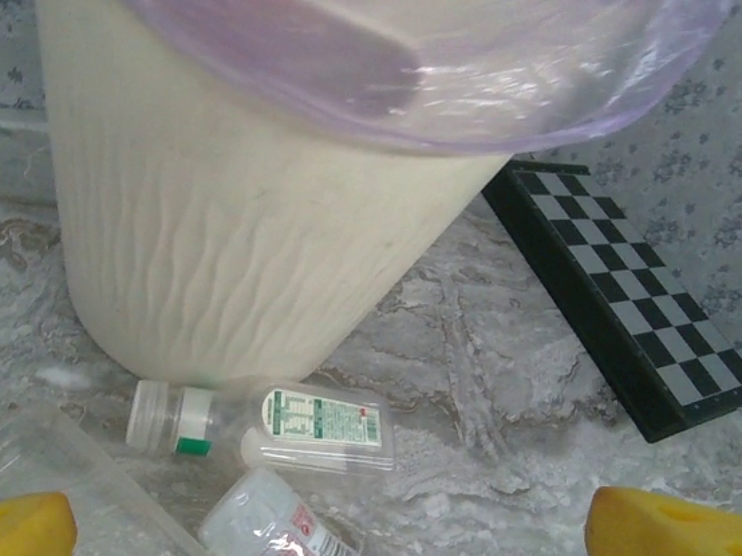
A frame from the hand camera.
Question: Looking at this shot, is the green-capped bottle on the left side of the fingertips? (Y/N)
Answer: Y.

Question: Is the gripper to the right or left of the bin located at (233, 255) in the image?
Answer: right

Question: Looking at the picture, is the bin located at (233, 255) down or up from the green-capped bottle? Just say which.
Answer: up

